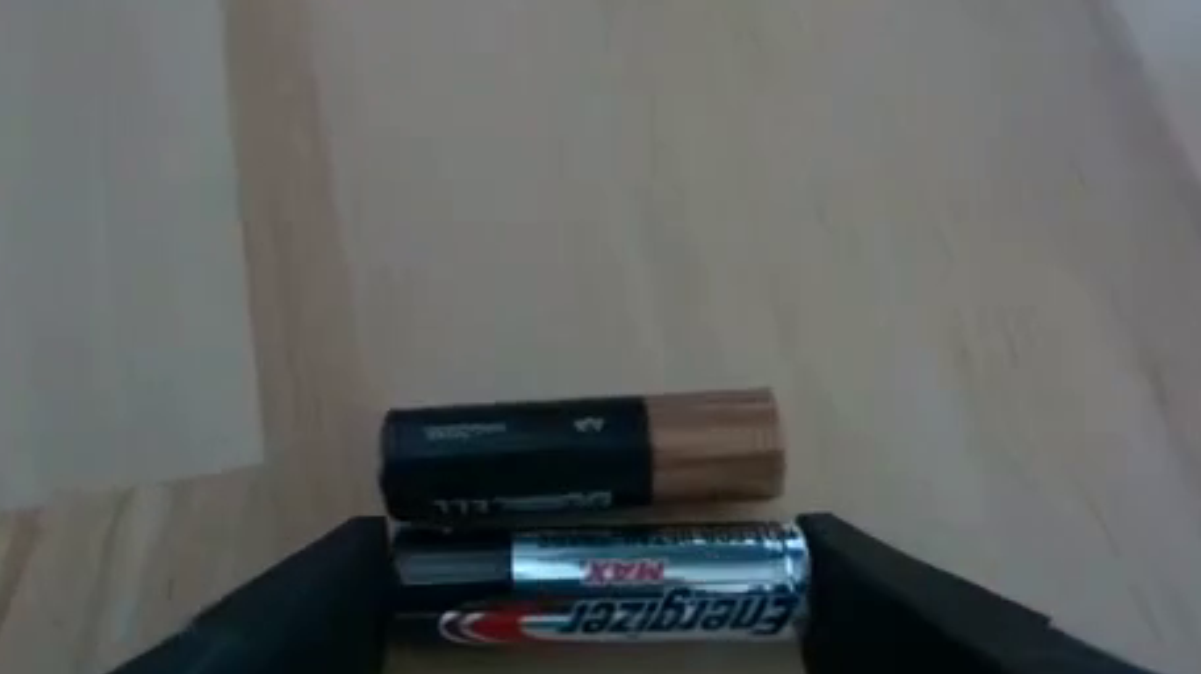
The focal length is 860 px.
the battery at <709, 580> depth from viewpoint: 9.3 centimetres.
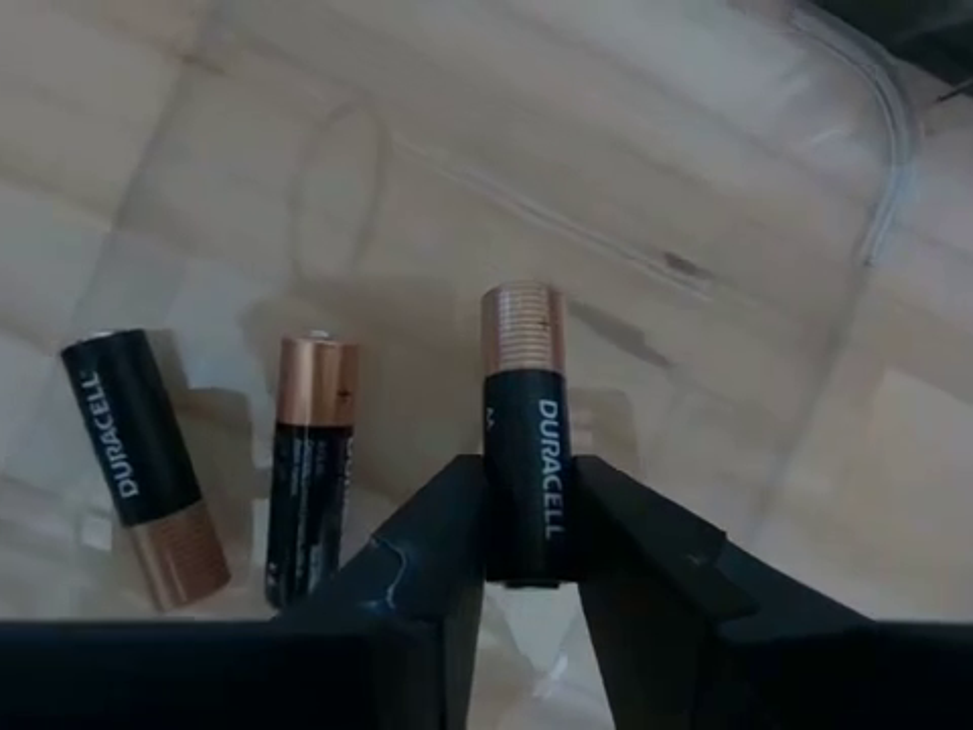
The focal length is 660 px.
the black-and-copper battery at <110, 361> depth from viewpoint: 11.0 centimetres.
